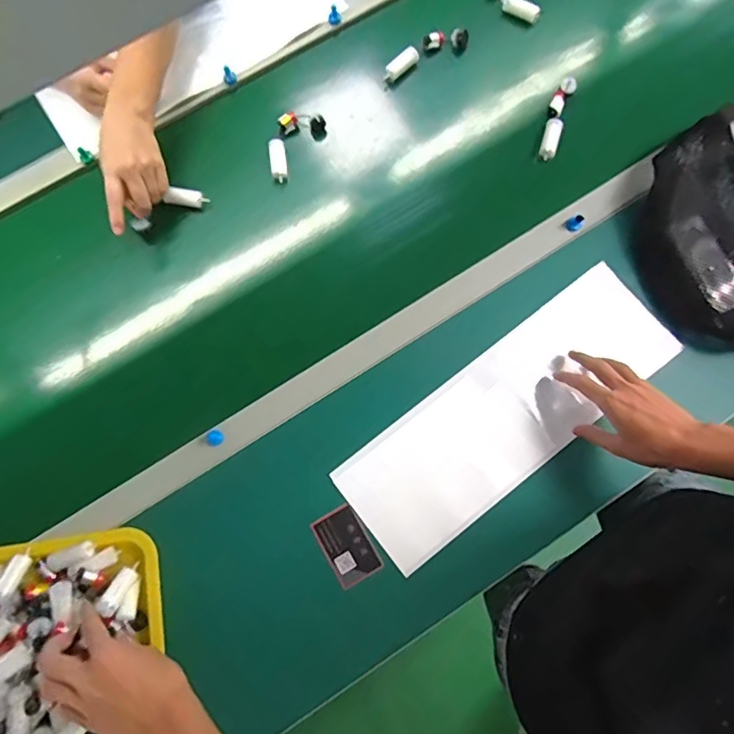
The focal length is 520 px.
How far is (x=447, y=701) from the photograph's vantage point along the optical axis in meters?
1.324

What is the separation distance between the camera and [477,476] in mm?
632

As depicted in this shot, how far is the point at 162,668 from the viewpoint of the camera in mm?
483

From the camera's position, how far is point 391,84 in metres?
0.762

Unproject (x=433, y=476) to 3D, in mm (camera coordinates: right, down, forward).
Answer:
(81, 134, 637)

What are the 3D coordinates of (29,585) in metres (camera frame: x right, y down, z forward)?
(-0.385, 0.249, 0.596)

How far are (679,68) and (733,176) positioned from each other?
0.601 metres

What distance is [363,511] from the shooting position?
62.9 centimetres

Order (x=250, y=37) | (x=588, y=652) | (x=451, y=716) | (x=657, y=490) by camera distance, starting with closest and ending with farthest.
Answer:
(x=588, y=652)
(x=657, y=490)
(x=250, y=37)
(x=451, y=716)

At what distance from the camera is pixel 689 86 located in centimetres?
111.1

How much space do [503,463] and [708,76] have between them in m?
0.977

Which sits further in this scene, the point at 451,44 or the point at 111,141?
the point at 451,44

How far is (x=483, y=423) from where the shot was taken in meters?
0.645

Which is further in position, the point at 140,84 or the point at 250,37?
the point at 250,37

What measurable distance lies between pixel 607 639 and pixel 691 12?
3.577 feet

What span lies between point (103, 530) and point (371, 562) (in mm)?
312

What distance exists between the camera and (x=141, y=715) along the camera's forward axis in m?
0.455

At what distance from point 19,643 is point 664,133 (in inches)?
61.35

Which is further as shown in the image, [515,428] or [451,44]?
[451,44]

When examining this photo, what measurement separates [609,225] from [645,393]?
0.242m

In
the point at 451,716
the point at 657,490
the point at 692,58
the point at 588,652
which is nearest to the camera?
the point at 588,652

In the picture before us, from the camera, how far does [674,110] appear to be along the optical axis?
3.929 feet

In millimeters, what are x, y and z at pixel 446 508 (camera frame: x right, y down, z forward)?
(96, 171, 631)
